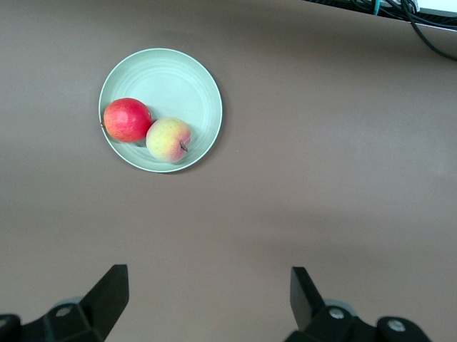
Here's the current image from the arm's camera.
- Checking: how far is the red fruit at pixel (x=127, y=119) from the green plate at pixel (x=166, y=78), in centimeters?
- Roughly 11.9 cm.
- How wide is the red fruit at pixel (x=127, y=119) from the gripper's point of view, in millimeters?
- Looks like 76 mm.
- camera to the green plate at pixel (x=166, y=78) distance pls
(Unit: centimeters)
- Roughly 52.3 cm from the viewpoint.
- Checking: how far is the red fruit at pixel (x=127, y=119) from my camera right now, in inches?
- 18.2 in from the camera.
